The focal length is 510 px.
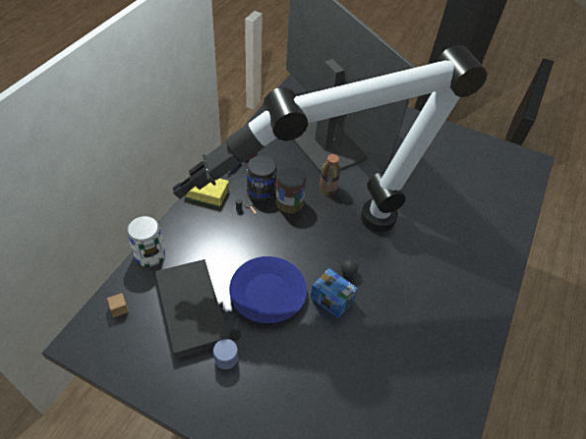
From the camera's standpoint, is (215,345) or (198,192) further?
(198,192)

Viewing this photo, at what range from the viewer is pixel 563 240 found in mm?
2490

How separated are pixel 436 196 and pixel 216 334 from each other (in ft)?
2.388

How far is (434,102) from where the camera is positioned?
1083 mm

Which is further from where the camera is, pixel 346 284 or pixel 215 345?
pixel 346 284

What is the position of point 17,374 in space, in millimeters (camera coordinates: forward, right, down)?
(1588, -866, 488)

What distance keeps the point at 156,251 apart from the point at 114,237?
0.664m

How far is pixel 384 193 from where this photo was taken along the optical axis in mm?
1248

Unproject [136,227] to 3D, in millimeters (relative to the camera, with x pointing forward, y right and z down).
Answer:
(1168, -360, 18)

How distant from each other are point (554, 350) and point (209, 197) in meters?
1.617

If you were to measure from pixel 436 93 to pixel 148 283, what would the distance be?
77.3 centimetres

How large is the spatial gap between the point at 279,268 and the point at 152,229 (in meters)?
0.313

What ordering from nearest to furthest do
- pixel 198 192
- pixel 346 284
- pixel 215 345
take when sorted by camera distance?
pixel 215 345
pixel 346 284
pixel 198 192

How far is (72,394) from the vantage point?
1874 millimetres

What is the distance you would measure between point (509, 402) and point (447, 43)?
1.630m

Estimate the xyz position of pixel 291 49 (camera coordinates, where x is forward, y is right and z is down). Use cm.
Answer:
(152.1, -0.5, -50.4)

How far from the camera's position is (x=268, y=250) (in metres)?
1.285

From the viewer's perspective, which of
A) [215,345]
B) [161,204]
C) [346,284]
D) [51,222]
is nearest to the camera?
[215,345]

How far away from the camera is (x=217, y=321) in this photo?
1.120 m

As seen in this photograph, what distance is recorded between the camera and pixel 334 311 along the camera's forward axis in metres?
1.168

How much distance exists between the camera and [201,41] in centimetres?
180.8

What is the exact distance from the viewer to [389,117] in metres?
1.222
